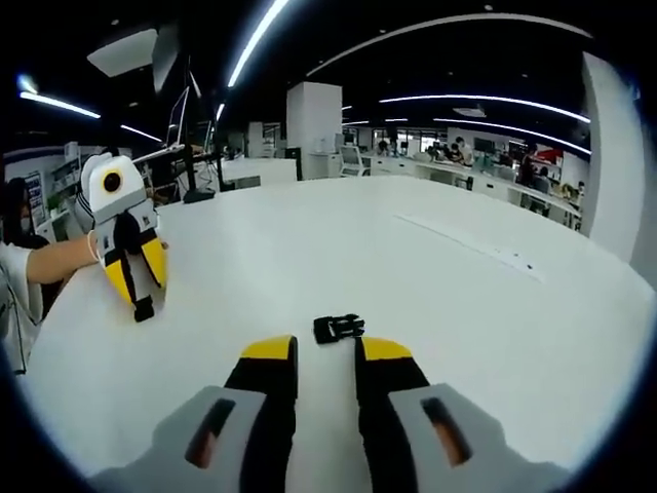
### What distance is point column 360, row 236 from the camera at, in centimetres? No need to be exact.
29 cm

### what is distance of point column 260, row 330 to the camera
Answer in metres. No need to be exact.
0.14 m

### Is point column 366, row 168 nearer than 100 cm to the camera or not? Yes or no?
no

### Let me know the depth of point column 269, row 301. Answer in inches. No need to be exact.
7 in

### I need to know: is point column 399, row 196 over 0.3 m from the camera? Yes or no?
yes

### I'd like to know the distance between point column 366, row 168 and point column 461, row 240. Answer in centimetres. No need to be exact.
305 cm

